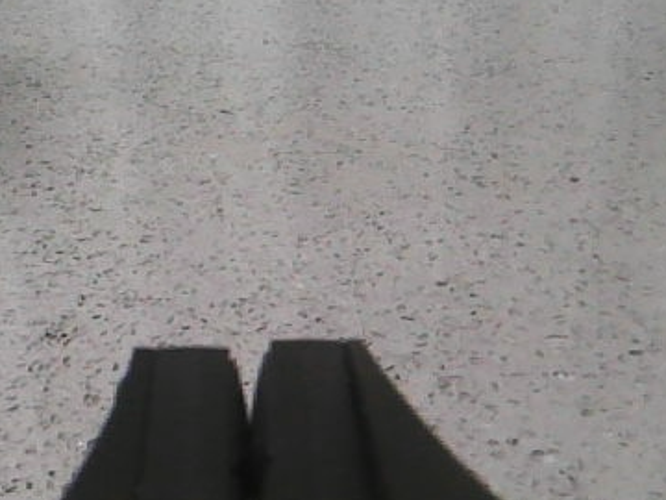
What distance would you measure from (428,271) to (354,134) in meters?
0.084

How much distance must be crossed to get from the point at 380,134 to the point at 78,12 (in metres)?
0.195

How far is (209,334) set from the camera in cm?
23.7

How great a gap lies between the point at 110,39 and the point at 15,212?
148 mm

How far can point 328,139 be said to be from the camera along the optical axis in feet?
1.066

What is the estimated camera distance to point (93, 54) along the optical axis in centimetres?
39.0

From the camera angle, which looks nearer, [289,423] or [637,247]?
[289,423]

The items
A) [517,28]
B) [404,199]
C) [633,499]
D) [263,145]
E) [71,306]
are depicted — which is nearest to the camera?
[633,499]

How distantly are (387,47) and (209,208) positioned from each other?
0.146 metres

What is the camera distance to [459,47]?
0.393 m

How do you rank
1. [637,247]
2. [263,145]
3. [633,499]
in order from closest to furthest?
1. [633,499]
2. [637,247]
3. [263,145]

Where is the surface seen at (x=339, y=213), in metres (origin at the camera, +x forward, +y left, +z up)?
(0.285, -0.002, 0.011)

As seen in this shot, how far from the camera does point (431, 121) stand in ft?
1.102

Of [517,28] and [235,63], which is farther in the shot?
[517,28]

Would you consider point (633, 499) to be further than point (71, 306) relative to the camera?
No

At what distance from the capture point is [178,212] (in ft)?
0.934

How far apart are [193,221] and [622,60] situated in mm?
201

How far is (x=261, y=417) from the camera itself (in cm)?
9.6

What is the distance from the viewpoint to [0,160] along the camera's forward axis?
1.020 feet

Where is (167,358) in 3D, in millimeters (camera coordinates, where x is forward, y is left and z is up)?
(104, 19, -12)

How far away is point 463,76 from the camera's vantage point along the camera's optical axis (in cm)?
36.8

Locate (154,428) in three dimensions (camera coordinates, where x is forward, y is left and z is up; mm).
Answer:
(91, 18, -18)

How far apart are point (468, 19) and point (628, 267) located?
0.629 ft
